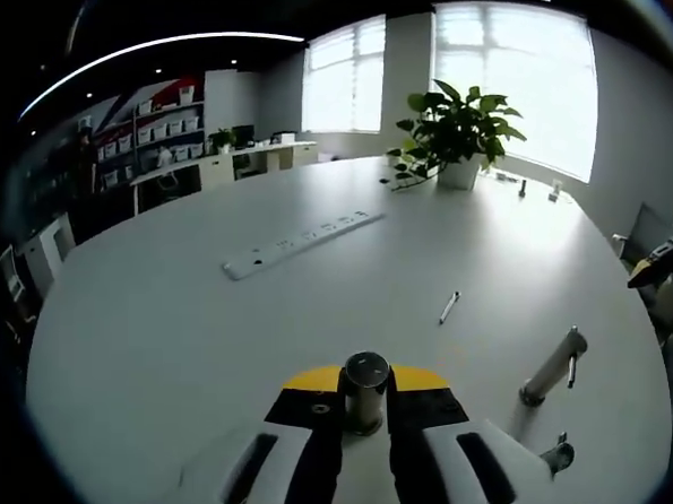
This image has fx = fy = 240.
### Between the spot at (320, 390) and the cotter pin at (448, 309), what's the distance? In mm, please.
170 millimetres.

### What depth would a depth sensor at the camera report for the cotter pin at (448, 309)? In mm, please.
210 millimetres.

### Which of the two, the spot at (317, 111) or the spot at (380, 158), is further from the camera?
The spot at (317, 111).

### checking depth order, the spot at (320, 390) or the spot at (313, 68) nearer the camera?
The spot at (320, 390).

